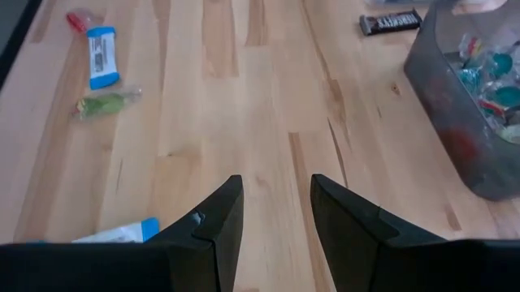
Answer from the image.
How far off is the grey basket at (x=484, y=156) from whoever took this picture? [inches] 8.4 inches.
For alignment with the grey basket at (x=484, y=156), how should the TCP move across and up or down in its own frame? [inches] 6.8 inches right / 1.1 inches down.
